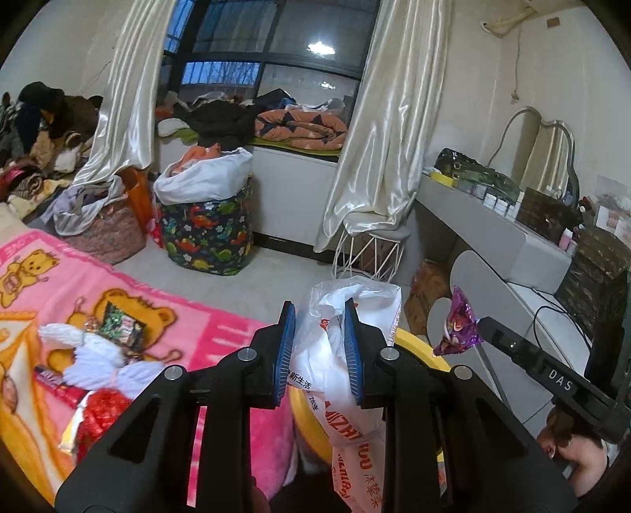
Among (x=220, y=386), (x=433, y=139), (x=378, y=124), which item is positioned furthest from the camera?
(x=433, y=139)

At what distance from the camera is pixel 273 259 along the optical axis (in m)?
1.50

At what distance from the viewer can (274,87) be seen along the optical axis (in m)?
1.75

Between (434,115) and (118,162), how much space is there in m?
1.91

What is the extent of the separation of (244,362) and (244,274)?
1.29 metres

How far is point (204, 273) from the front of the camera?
120.6cm

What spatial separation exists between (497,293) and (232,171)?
3.677ft

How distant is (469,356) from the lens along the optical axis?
54.7 centimetres

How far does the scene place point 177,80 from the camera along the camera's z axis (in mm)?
1678

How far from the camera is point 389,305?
131mm

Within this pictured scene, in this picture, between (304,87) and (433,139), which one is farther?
(304,87)

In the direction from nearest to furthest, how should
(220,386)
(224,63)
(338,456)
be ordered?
(220,386) < (338,456) < (224,63)

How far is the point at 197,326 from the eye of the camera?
32.5 centimetres

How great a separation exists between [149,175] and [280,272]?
1.15 m

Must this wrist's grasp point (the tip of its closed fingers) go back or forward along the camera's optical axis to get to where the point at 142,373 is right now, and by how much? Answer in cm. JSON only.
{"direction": "forward", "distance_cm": 4.6}

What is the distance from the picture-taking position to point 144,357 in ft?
0.82

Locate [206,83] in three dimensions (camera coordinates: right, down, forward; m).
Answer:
(-1.034, -1.597, 1.747)

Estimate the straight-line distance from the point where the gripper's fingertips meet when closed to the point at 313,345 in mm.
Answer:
25

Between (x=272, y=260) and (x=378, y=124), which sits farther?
(x=272, y=260)

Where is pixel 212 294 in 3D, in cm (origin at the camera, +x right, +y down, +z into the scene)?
(-49.7, 21.2, 109.5)

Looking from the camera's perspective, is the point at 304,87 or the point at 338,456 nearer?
the point at 338,456

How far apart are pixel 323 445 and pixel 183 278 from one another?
3.848ft

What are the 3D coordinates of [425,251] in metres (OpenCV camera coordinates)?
(0.705, 0.000, 1.439)

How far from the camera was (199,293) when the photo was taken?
107.7cm

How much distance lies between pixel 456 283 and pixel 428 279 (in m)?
0.40

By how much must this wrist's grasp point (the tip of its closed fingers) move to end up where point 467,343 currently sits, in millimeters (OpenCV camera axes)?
(117, 36, 20)

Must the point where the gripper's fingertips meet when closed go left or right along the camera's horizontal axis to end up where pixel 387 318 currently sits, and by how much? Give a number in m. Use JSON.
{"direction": "right", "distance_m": 0.040}
